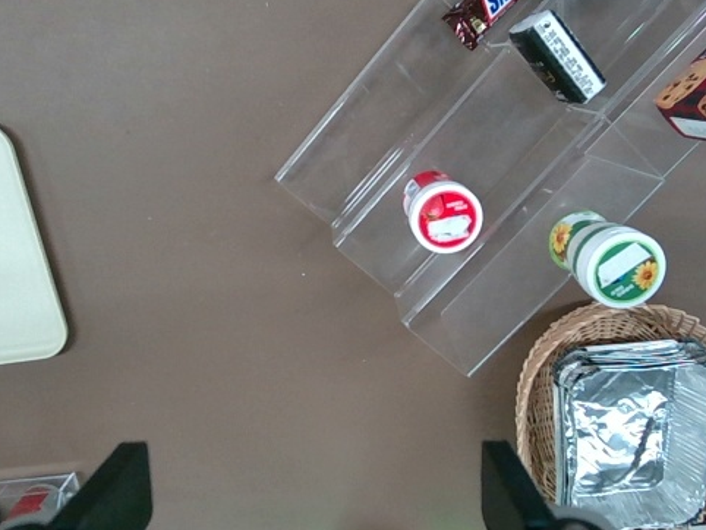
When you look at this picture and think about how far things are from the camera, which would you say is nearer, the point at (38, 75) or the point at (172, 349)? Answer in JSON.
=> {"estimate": "point at (38, 75)"}
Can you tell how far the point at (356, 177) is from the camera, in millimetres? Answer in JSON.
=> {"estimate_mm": 594}
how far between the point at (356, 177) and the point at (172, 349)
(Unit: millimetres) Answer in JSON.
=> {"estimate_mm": 280}
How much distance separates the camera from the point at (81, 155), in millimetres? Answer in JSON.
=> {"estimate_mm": 582}
